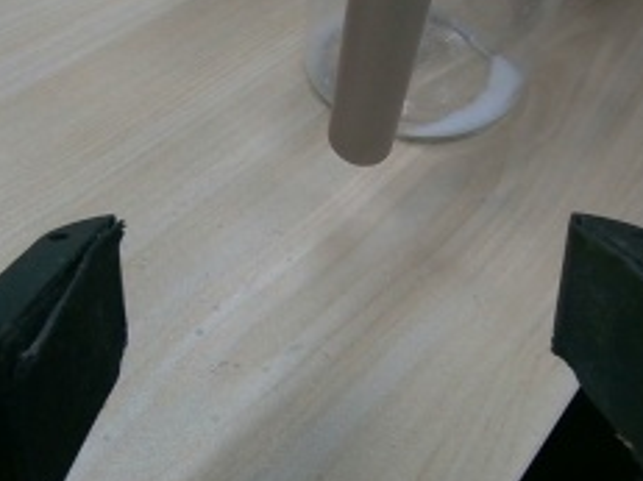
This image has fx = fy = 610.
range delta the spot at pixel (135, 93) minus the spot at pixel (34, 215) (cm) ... 3.2
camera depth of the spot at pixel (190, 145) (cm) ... 19.4
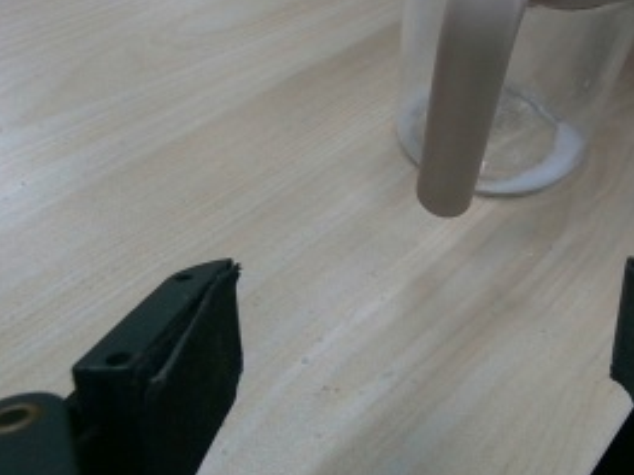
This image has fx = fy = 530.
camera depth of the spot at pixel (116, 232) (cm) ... 19.6
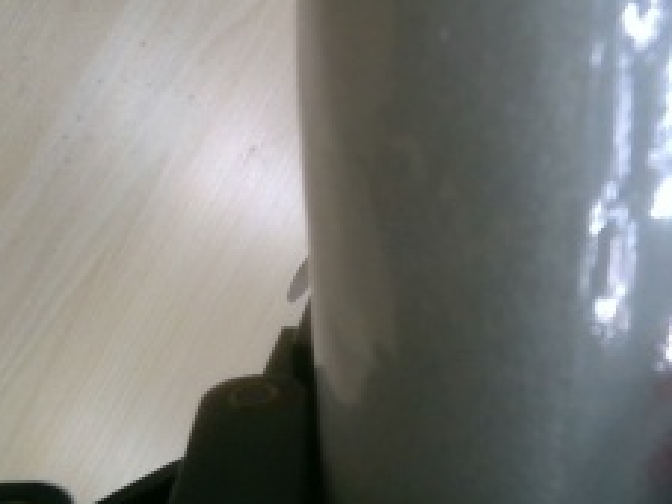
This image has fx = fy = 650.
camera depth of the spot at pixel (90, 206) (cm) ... 27.2
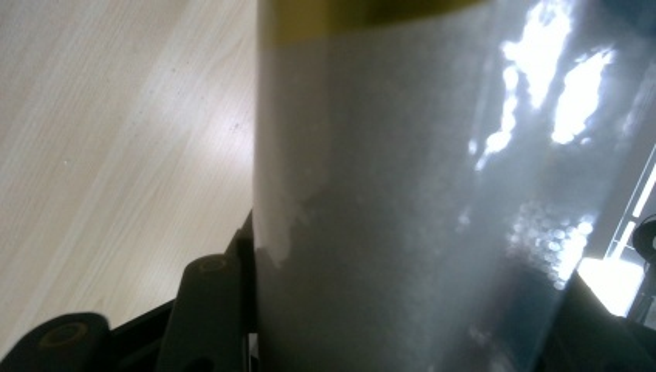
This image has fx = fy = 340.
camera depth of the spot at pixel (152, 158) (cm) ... 25.1
